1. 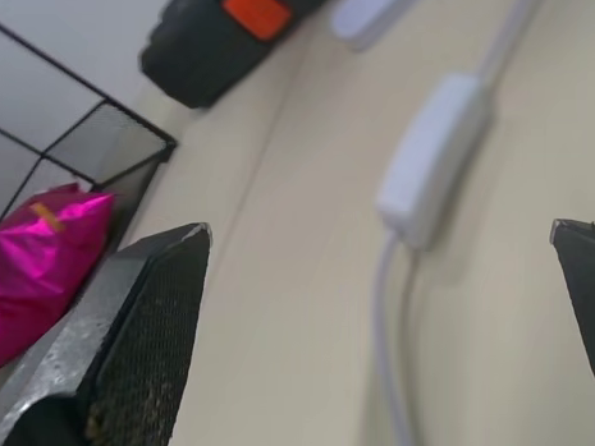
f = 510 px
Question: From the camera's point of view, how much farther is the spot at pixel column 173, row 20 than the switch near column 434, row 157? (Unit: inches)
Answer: My estimate is 9.7 in.

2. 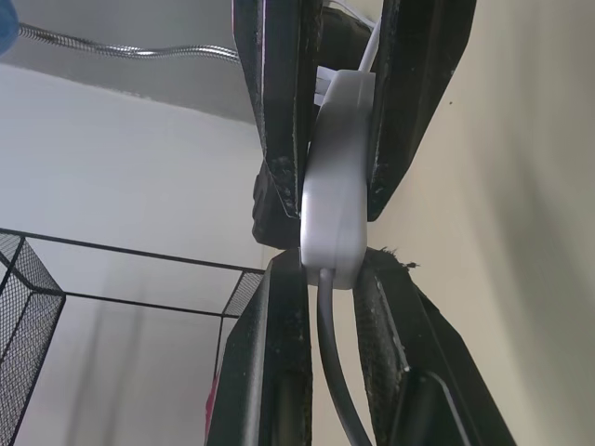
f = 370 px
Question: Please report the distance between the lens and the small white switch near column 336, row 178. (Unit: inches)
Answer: Approximately 3.1 in.

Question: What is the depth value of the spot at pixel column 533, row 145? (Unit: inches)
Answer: The spot at pixel column 533, row 145 sits about 6.2 in away.

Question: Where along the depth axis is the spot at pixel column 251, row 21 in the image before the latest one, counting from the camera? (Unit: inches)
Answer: About 15.0 in.

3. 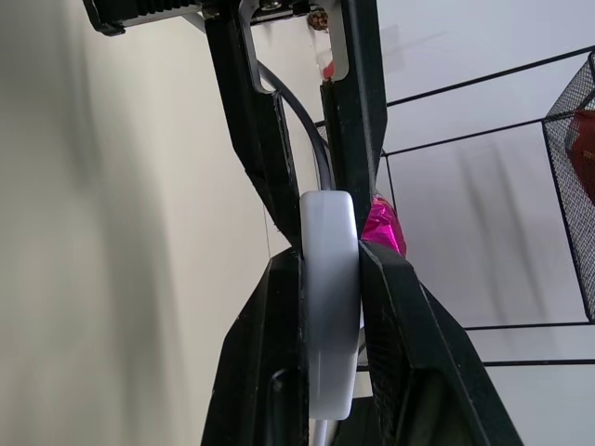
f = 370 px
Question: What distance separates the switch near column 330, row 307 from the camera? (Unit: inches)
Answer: 3.3 in from the camera.

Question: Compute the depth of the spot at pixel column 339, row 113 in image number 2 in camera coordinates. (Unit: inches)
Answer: Depth: 3.3 in.

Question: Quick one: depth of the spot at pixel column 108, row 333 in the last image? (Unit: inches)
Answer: It's about 6.0 in away.

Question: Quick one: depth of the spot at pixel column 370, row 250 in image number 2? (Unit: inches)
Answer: The depth is 3.2 in.

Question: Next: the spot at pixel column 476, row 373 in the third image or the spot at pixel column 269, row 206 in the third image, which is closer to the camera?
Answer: The spot at pixel column 476, row 373 in the third image is closer to the camera.

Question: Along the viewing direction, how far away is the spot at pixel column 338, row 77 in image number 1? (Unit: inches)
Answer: Somewhere near 11.8 in.

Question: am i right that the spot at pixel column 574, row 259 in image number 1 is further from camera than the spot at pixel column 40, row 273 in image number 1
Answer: no

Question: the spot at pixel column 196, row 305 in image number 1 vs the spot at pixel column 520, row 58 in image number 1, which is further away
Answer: Looks like the spot at pixel column 520, row 58 in image number 1.

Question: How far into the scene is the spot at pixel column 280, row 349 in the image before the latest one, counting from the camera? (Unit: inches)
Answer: The spot at pixel column 280, row 349 in the image before the latest one sits about 2.4 in away.

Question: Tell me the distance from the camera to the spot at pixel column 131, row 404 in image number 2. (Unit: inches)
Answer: The spot at pixel column 131, row 404 in image number 2 sits about 22.6 in away.

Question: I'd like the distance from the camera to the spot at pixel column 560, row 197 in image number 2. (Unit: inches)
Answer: Looks like 5.5 in.

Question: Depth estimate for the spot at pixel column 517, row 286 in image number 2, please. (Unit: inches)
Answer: Close to 6.0 in.

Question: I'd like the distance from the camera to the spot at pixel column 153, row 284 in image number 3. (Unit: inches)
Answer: Somewhere near 7.1 in.

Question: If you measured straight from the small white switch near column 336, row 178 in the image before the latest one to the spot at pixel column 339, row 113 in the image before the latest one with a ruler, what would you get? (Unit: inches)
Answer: About 0.7 in, straight-line.

